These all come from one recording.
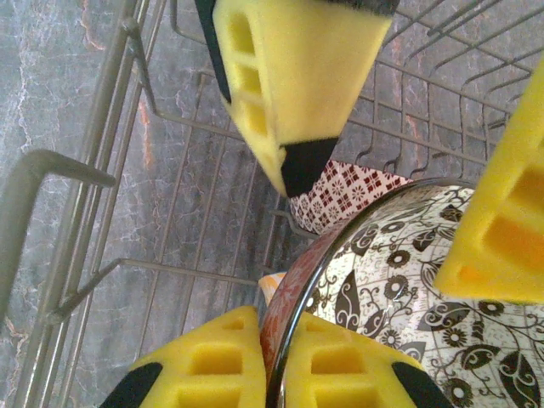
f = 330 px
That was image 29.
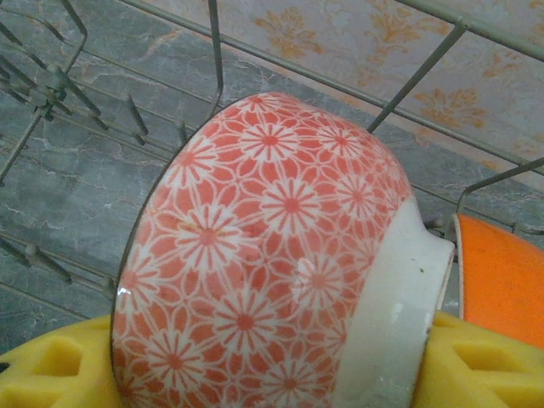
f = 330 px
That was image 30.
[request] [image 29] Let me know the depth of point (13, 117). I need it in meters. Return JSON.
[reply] {"estimate_m": 0.242}
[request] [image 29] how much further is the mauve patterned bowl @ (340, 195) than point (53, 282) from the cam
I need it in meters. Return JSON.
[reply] {"estimate_m": 0.081}
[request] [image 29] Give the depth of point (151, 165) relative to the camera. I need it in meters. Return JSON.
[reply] {"estimate_m": 0.270}
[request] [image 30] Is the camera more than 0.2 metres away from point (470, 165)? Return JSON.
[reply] {"estimate": true}
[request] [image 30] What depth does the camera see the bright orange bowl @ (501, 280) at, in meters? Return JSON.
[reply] {"estimate_m": 0.126}
